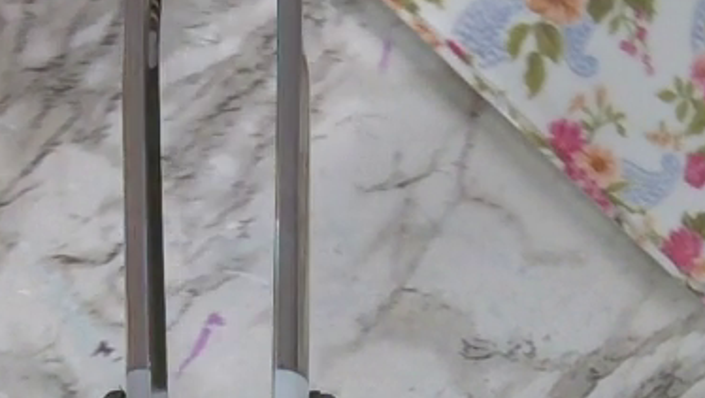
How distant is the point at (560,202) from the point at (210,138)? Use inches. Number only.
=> 5.3
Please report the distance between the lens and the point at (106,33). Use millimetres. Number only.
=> 280
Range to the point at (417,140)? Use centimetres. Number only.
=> 30.7
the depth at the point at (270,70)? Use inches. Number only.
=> 11.6
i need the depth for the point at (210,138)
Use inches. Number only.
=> 11.3
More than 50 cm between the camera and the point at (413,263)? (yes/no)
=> no
